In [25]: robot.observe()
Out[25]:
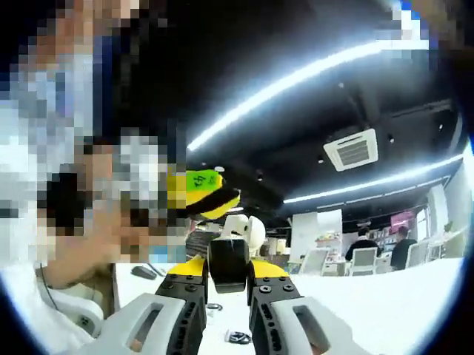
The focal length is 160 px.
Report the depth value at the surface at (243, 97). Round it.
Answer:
6 feet
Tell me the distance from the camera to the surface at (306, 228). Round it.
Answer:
16 feet
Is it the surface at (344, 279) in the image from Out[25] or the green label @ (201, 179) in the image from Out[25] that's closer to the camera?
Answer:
The green label @ (201, 179) in the image from Out[25]
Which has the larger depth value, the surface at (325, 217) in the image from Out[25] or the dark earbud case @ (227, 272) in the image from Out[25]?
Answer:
The surface at (325, 217) in the image from Out[25]
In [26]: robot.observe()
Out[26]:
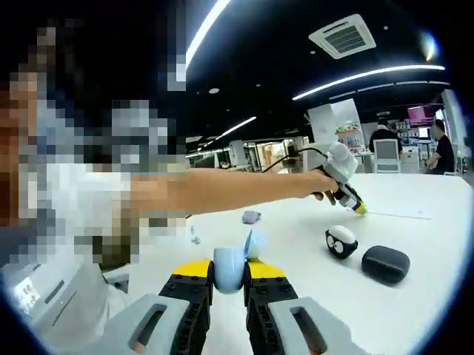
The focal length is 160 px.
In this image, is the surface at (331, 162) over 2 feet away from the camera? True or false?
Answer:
False
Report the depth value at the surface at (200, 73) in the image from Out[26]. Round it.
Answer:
7 feet
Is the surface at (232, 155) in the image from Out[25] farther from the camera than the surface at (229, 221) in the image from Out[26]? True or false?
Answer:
True
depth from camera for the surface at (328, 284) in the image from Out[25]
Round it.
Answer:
2 feet
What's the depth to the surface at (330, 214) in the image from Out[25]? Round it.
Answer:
12 feet
